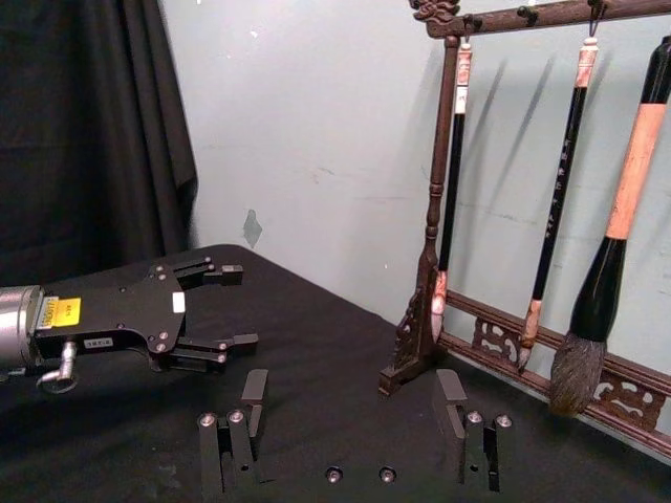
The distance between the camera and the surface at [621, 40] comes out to 29 centimeters.
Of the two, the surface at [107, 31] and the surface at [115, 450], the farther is the surface at [107, 31].
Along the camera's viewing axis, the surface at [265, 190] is 71 centimeters out.
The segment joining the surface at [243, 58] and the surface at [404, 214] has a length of 40 centimeters.
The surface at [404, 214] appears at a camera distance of 49 centimeters.
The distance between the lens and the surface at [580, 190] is 34 centimeters.
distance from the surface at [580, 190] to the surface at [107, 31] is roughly 85 centimeters
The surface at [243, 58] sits 67 centimeters from the camera.
